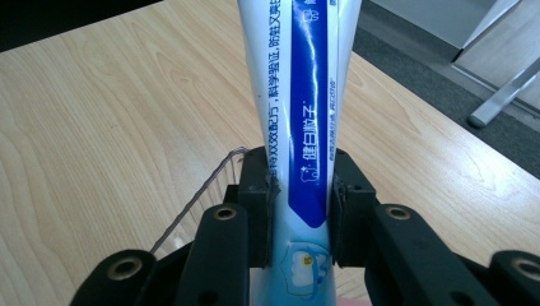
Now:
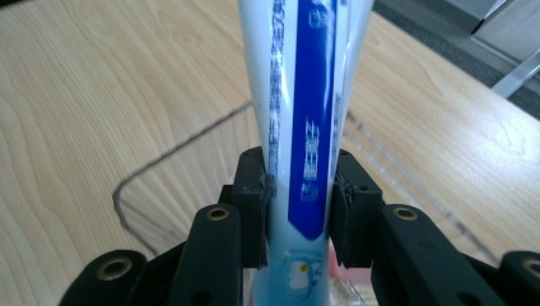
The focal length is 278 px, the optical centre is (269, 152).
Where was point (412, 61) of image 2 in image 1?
[392, 102]
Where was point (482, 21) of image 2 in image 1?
[460, 50]
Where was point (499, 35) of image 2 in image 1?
[478, 63]
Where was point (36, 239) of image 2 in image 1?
[35, 279]
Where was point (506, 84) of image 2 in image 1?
[485, 110]
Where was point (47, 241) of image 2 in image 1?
[46, 281]
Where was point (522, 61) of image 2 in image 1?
[500, 88]
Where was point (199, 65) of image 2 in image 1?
[195, 105]
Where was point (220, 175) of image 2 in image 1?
hidden
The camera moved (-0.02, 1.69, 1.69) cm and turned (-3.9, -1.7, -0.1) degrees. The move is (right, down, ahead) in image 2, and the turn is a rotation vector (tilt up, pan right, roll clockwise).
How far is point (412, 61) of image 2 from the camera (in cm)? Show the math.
Match in image 1: (392, 102)
Lens distortion: small
With the camera's turn undone = (392, 102) rotated by (3.9, 1.7, 0.1) degrees = (404, 82)
Disparity in y = 82 - 61 = 21 px
Pixels from centre = 82 - 152 = -70 px
Depth = (focal length * move down - pixels from centre * move ahead) / disparity = (278 * 1.69 - (-70) * 1.69) / 21 = (469.82 - (-118.3)) / 21 = 588.12 / 21 = 28.0 cm
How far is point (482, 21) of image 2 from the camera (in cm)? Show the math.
Match in image 1: (460, 50)
Lens distortion: small
With the camera's turn undone = (460, 50) rotated by (3.9, 1.7, 0.1) degrees = (478, 26)
Disparity in y = 26 - 21 = 5 px, too small to triangulate
Depth ~ 125.3 cm
